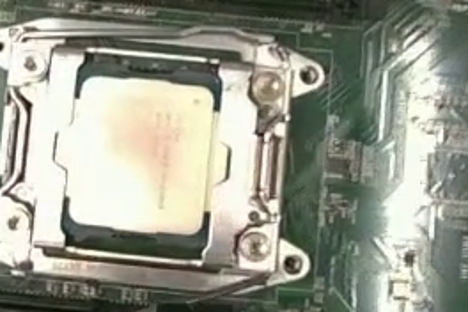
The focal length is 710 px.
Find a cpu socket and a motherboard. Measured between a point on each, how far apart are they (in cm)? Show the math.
Cpu socket: at (140, 176), depth ~ 20.5 cm
Motherboard: at (15, 93), depth ~ 21.0 cm
Gap across the image ~ 4.5 cm
Depth gap = 21.0 - 20.5 = 0.5 cm
Total distance = sqrt(gap across the image**2 + depth gap**2) = sqrt(4.5**2 + 0.5**2) = 4.5 cm
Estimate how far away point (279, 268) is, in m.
0.208
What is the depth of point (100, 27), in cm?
21.5
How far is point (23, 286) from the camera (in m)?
0.209
